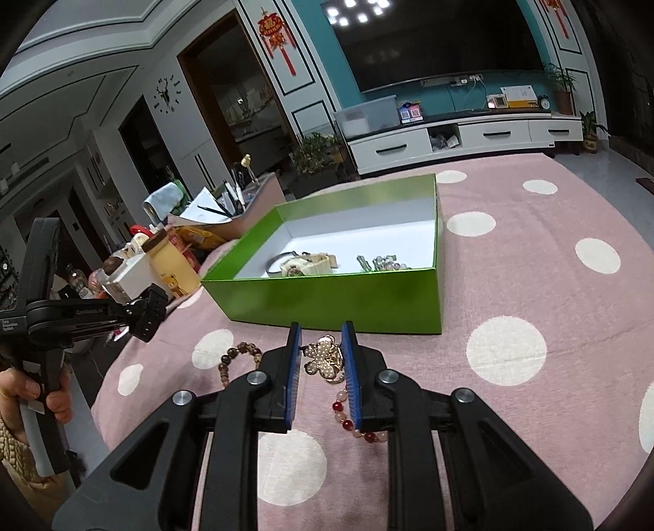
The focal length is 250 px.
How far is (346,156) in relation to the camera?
77.03 inches

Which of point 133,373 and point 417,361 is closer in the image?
point 417,361

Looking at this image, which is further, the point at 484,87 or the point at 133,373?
the point at 484,87

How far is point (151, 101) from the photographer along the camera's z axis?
6.932 ft

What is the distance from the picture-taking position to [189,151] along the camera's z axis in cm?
249.4

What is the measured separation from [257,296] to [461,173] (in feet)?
1.50

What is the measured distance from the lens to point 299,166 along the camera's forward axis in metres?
2.02

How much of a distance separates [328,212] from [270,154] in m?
3.52

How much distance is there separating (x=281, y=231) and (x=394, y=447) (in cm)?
42.2

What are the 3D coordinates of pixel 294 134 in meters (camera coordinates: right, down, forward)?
(-0.272, -1.205, 2.086)

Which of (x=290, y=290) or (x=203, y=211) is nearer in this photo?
(x=290, y=290)

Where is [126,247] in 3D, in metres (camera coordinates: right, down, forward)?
(-0.627, -0.057, 0.619)

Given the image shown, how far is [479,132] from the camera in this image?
135.7cm

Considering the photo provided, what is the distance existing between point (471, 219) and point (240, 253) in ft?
1.12

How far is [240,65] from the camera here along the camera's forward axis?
2.88 meters

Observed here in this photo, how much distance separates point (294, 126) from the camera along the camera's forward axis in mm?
2036

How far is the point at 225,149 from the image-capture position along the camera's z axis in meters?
2.44
